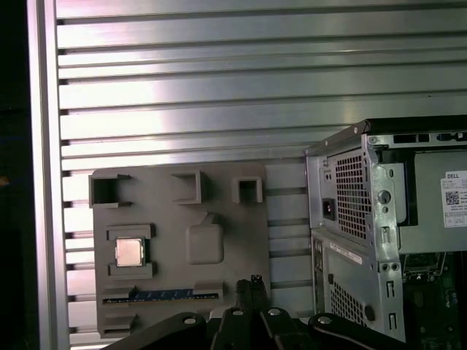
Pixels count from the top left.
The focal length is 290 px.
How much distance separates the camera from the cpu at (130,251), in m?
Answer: 0.348 m
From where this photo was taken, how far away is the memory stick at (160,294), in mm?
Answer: 348 mm
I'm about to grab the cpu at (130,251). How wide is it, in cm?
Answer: 3.3 cm
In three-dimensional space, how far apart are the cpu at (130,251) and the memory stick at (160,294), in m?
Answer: 0.064 m
